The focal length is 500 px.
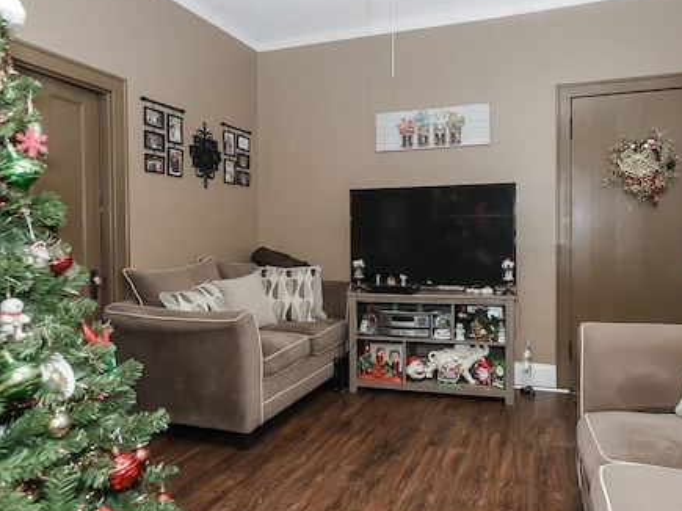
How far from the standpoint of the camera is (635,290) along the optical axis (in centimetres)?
335

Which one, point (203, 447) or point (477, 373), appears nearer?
point (203, 447)

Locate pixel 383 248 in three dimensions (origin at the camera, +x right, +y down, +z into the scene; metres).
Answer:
(0.33, -0.05, 3.77)

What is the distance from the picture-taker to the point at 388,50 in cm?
396

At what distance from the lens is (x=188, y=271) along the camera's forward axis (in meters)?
3.19

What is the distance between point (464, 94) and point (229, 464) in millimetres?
2935

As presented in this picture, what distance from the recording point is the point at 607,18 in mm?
3349

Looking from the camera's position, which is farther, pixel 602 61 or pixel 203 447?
pixel 602 61

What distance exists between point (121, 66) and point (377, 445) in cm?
262

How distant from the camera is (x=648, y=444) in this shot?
1.44m

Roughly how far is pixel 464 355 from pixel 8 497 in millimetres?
2919

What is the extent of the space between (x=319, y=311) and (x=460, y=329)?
1.03 meters

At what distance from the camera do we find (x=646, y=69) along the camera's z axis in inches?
129

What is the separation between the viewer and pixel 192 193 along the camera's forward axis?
3.65 metres

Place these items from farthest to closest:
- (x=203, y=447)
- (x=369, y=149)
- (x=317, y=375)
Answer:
(x=369, y=149) > (x=317, y=375) > (x=203, y=447)

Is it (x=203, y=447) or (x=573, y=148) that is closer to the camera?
(x=203, y=447)

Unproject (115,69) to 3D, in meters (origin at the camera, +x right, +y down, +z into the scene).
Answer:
(-1.30, -1.08, 3.03)

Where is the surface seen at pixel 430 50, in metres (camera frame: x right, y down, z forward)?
(0.69, -1.56, 3.81)

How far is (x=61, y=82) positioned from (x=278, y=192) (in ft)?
6.10

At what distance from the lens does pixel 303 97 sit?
14.0 feet

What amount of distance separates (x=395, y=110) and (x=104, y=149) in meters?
2.08

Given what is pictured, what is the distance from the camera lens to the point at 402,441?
269cm

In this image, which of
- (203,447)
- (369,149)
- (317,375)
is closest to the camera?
(203,447)
